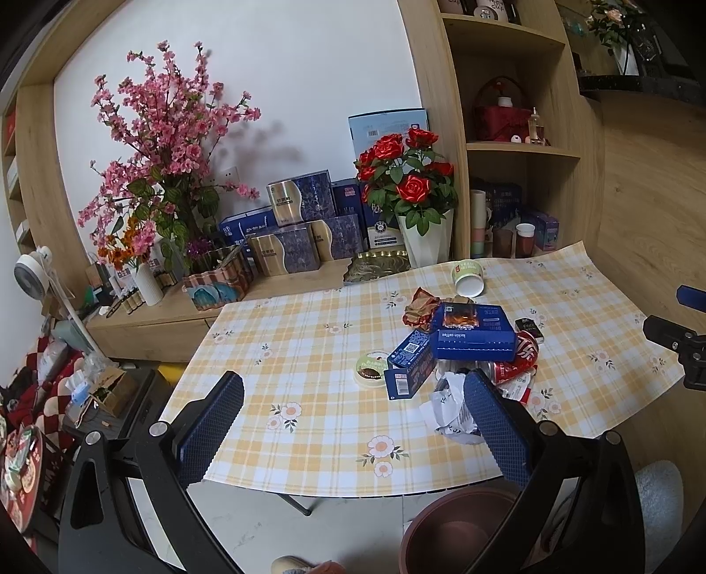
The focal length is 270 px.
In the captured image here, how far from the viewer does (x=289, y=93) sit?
799 millimetres

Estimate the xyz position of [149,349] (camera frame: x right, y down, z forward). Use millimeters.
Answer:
(-965, 270, 1022)

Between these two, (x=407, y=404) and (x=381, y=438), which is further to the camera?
(x=407, y=404)

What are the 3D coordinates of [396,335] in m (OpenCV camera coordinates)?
(0.098, 0.089, 0.569)

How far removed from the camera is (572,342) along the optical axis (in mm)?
422

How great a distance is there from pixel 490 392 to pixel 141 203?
115.7 centimetres

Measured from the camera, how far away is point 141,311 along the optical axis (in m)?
1.01

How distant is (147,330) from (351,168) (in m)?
1.11

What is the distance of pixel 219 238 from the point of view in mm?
1020

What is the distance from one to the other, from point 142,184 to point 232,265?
19.85 inches

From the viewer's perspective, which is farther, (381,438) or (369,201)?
(369,201)

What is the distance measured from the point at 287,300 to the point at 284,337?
170 millimetres

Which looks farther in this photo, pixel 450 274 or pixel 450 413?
pixel 450 274

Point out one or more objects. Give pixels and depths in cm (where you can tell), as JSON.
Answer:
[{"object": "checked tablecloth", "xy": [308, 353], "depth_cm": 56.7}, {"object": "crushed red can", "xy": [521, 353], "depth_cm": 35.3}, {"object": "round lid", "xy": [370, 371], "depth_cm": 47.6}, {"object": "smaller blue box", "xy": [407, 364], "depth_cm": 39.4}, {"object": "tipped paper cup", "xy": [468, 275], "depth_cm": 59.0}, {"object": "fan", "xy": [32, 274]}]

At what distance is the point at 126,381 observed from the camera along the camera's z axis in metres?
0.76

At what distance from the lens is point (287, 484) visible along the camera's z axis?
32.4 centimetres

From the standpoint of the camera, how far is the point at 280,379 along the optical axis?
1.691 ft

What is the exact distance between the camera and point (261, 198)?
103.9 centimetres
